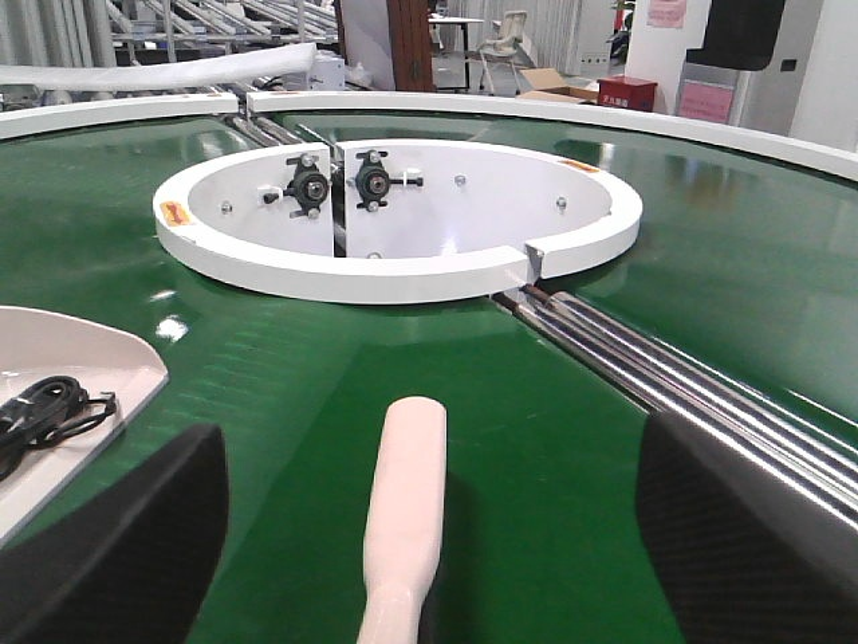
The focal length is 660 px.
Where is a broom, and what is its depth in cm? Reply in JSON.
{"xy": [405, 511], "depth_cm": 32.7}
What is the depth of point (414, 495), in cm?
33.7
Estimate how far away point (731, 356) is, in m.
0.603
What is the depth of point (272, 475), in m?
0.436
